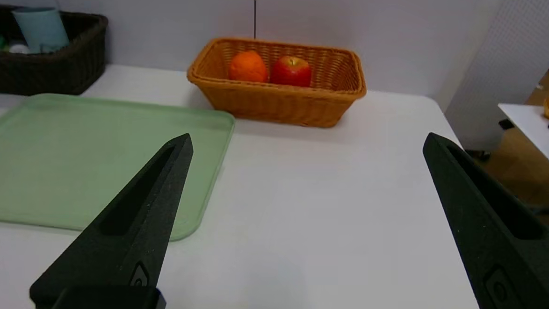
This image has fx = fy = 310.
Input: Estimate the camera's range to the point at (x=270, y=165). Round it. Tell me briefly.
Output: Somewhere near 46 cm.
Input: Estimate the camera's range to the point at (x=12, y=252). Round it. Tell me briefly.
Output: Somewhere near 33 cm.
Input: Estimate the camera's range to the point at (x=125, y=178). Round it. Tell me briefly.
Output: Somewhere near 42 cm.
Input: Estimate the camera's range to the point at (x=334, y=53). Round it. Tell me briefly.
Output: Somewhere near 60 cm.
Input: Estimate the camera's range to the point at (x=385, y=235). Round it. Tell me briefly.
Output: Somewhere near 37 cm.
